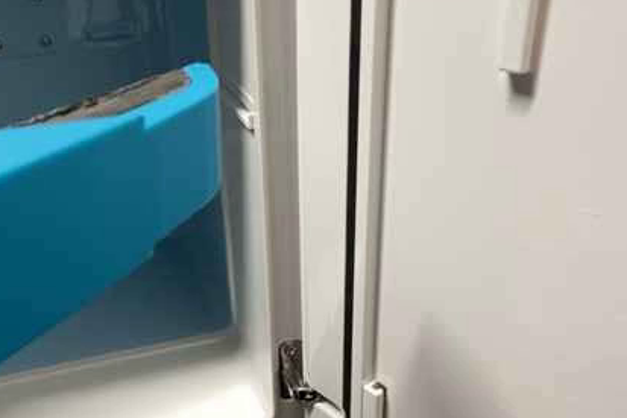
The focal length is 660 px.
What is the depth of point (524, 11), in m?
0.179
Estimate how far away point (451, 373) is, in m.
0.244
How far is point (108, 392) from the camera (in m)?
0.364
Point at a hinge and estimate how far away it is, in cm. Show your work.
Position in the image: (296, 388)
Edge pixels: (281, 343), (303, 401)
Apparent size = sqrt((303 - 281)**2 + (401 - 343)**2) = 62 px
Real size ~ 2.9 cm
Distance = focal length * real size / apparent size = 660 * 2.9 / 62 = 30.9 cm
